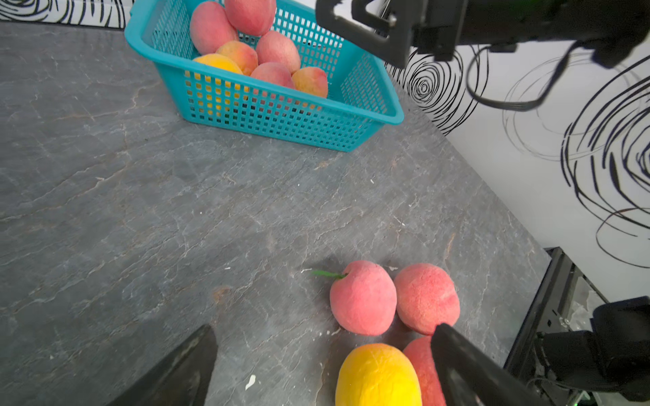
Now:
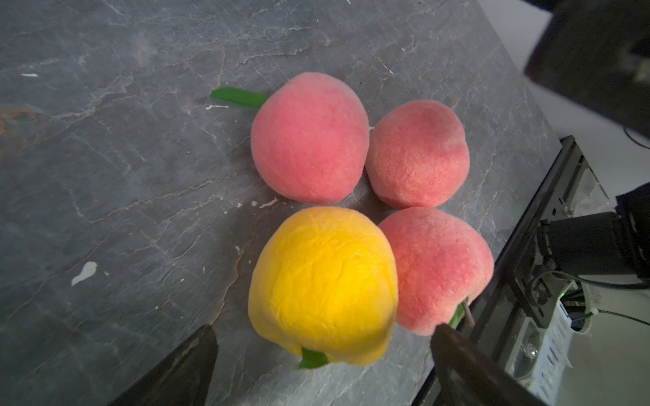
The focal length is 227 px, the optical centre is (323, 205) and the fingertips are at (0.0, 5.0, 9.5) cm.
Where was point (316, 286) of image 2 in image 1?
[381, 398]
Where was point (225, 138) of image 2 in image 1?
[311, 289]
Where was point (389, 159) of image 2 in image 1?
[409, 303]
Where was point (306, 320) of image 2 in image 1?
out of view
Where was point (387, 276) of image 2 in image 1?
[415, 391]
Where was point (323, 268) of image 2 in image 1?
[383, 387]
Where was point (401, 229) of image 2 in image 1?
[420, 355]
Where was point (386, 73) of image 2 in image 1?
[400, 226]
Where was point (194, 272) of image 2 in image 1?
[299, 381]
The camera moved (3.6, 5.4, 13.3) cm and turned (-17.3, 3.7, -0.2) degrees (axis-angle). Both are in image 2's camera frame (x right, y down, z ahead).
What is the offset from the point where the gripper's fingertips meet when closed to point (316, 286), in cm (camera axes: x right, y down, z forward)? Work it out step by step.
In image 1: (381, 398)
Lens distortion: small
Without the rotation = (381, 398) rotated by (17.3, -3.7, 0.2) degrees = (357, 300)
Disparity in x = 357 − 316 = 41 px
Pixels from centre = 357 − 323 = 34 px
Depth = (focal length × move right − pixels from centre × move ahead) ÷ disparity = (227 × 3.6 − 34 × 13.3) ÷ 41 = (817.2 − 452.2) ÷ 41 = 365 ÷ 41 = 8.9 cm
Right of the camera ≈ -0.2 cm
Down from the camera ≈ 3.0 cm
Offset = (right, down, depth) − fingertips = (-0.2, 3.0, 8.9) − (0.0, 5.0, 9.5) = (-0.2, -2.0, -0.6) cm
If I closed now, would that point be between the fingertips? no
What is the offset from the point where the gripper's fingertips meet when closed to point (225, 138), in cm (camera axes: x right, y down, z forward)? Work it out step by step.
In image 1: (311, 289)
Lens distortion: small, but non-square pixels can throw off triangulation
Depth by eye ≈ 16.0 cm
Right of the camera ≈ -6.8 cm
Down from the camera ≈ -4.4 cm
Offset = (right, down, depth) − fingertips = (-6.8, -4.4, 16.0) − (0.0, 5.0, 9.5) = (-6.8, -9.4, 6.5) cm
If I closed now, would that point be between the fingertips? no
